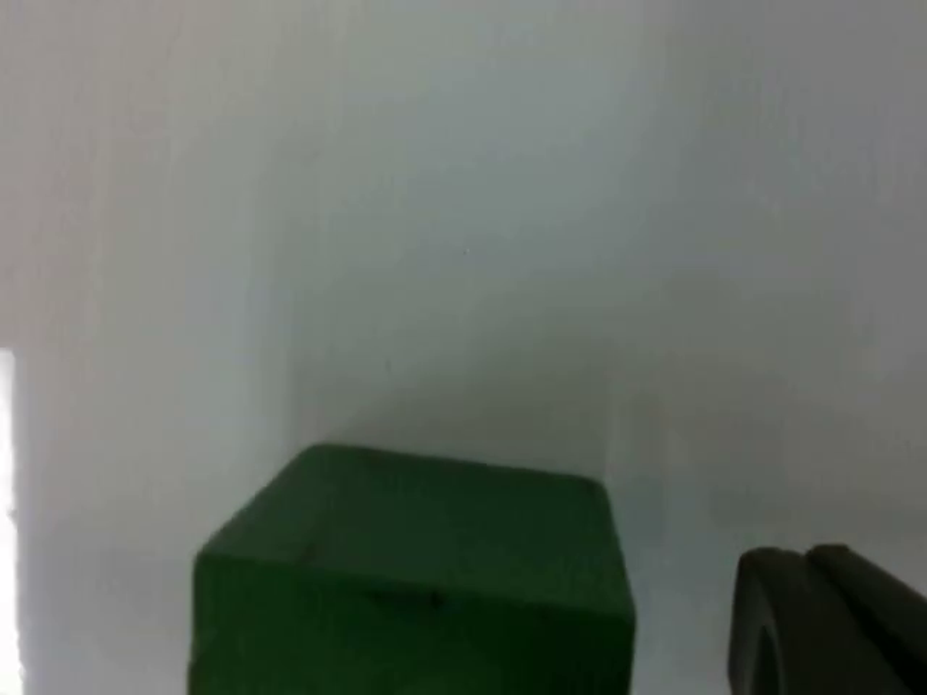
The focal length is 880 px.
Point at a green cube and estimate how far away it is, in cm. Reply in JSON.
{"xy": [378, 572], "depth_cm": 10.5}
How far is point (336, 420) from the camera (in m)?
0.157
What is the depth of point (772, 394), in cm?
14.7
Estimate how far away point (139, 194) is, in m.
0.154
